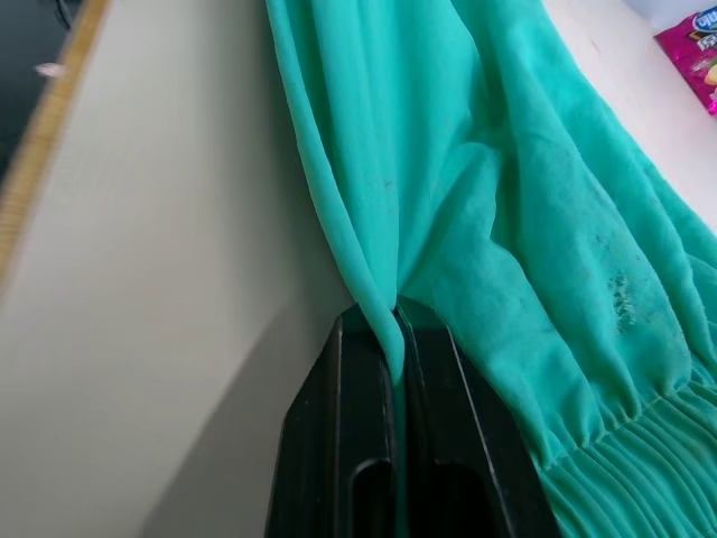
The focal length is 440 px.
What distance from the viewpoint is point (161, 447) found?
73mm

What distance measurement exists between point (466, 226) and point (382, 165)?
2.5 centimetres

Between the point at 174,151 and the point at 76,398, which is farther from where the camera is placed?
the point at 174,151

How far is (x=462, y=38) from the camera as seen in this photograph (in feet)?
0.440

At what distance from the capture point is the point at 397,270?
3.82 inches

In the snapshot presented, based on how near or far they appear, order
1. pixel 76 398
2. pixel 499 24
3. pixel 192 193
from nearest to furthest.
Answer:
pixel 76 398 < pixel 192 193 < pixel 499 24

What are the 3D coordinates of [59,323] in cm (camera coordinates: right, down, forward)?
(-5.2, 1.0, 7.6)

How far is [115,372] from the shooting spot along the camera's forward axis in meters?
0.076

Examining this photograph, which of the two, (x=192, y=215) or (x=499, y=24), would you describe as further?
(x=499, y=24)

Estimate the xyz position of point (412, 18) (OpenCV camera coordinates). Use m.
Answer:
(0.016, -0.071, 0.127)

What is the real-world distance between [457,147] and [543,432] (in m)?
0.074

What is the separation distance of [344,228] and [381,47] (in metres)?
0.061

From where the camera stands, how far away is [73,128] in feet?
0.300

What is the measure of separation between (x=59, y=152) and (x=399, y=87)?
80 mm

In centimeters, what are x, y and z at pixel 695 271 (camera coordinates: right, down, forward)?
(11.8, 0.3, 15.3)

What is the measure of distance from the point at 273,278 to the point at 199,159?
33 mm

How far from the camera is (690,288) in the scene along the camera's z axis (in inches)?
4.99

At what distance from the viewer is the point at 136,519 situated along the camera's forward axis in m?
0.069

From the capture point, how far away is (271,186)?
0.106m

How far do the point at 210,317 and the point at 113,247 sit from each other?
0.023 metres

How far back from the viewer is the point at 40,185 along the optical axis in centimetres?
8.3

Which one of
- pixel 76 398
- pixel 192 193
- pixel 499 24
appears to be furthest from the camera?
pixel 499 24
